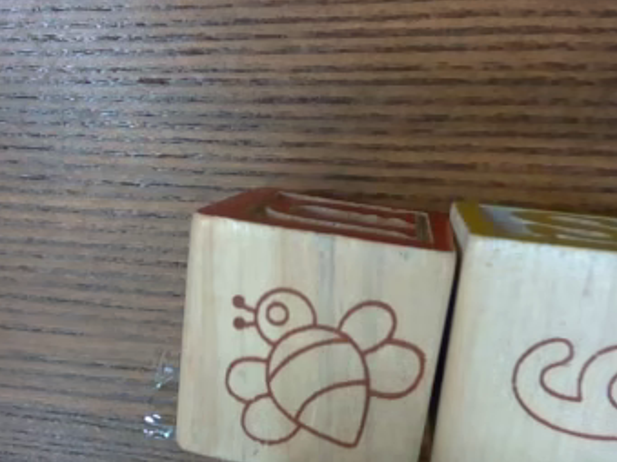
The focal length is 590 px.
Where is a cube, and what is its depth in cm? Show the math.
Position in the image: (321, 273)
Endpoints: (184, 321), (435, 356)
Apparent span = √((435 − 184)² + (356 − 321)²) = 253 px
Real span ≈ 2.9 cm
Depth = focal length × real span / apparent span = 590 × 2.9 / 253 = 6.8 cm
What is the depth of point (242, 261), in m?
0.07
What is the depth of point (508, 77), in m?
0.09
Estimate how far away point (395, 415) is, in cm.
6.7
